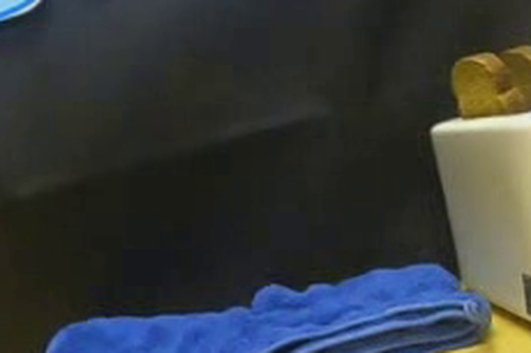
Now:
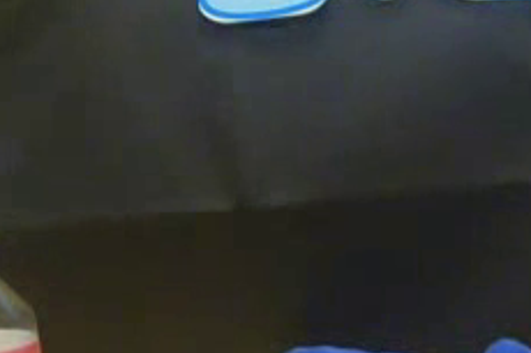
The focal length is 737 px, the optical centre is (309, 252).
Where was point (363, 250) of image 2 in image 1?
[121, 223]
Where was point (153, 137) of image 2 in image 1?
out of view
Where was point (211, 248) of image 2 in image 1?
out of view
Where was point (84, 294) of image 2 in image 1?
out of view
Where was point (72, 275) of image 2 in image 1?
out of view
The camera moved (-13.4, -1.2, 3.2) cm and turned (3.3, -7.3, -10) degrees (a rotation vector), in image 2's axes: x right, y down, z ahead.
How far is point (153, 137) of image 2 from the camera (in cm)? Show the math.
Same point in image 1: out of view, so can't triangulate
Estimated depth ≈ 66.3 cm
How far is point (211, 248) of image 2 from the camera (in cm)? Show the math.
Same point in image 1: out of view, so can't triangulate
Estimated depth ≈ 67.5 cm
